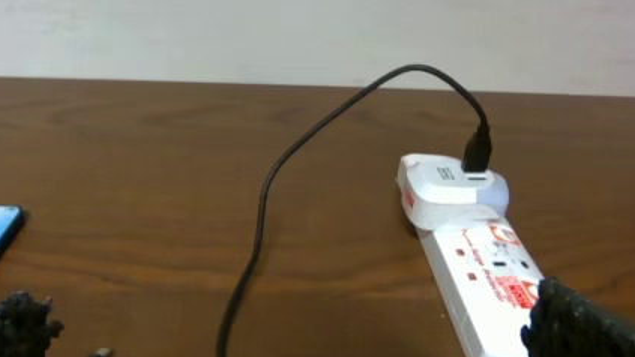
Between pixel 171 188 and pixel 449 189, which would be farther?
pixel 171 188

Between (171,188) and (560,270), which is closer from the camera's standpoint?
(560,270)

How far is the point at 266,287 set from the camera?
1.086 ft

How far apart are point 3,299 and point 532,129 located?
0.532 metres

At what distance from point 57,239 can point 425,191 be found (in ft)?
0.896

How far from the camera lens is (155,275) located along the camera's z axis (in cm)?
33.1

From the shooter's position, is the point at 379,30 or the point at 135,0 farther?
the point at 379,30

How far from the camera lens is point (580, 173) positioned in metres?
0.491

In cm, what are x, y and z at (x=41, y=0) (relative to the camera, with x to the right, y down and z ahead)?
(-32.2, -20.8, 53.3)

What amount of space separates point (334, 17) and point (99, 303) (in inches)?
16.38

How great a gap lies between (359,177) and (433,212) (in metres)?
0.116

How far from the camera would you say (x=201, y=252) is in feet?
1.161

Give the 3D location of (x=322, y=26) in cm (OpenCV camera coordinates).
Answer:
(0.5, -18.3, 58.1)

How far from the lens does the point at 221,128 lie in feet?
1.704

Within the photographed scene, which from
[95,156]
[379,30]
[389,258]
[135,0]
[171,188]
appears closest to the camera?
[389,258]

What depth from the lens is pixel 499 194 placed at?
13.90 inches

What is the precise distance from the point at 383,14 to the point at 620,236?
33.7 cm

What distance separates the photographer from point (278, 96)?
0.597 m

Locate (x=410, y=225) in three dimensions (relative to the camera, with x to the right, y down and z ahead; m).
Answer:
(0.074, 0.038, 0.401)

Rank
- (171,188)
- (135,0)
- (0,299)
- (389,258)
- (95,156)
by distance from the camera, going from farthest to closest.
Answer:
(135,0) → (95,156) → (171,188) → (389,258) → (0,299)

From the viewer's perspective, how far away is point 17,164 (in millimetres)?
433

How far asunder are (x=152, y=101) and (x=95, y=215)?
22.0 centimetres

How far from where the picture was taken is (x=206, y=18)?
1.845 ft
